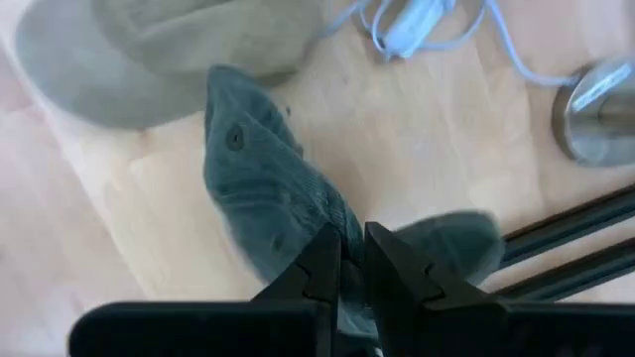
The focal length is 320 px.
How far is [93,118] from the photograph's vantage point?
10.83 inches

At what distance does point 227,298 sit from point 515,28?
0.378 m

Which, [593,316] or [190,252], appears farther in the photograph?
[190,252]

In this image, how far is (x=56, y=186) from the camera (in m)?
0.298

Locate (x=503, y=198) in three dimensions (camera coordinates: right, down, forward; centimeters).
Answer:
(18.6, 1.7, 32.2)

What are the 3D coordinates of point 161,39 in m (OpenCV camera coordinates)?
(-0.121, -0.109, 0.243)

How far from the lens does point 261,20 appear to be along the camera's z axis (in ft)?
0.773

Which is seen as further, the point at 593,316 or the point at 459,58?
the point at 459,58

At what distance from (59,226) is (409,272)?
361 mm

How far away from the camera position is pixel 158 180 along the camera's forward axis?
300 millimetres

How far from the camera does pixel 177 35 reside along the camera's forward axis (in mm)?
242

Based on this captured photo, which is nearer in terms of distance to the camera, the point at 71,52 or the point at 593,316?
the point at 593,316

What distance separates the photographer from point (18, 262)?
1.023 ft

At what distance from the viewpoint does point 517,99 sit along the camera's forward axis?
30.1 centimetres

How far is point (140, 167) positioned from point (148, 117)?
0.048m

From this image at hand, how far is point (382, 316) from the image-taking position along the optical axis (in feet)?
0.266

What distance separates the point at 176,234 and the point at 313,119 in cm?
17.4
